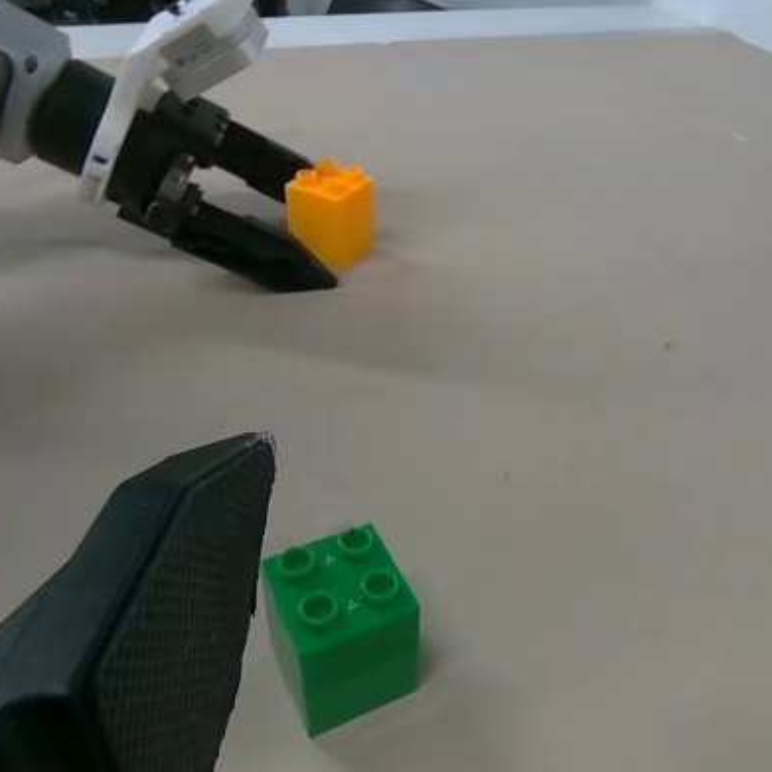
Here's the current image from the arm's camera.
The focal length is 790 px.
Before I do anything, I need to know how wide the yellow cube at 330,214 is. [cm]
4.2 cm

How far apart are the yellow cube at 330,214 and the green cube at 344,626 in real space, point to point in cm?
22.1 cm

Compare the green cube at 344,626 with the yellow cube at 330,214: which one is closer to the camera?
the green cube

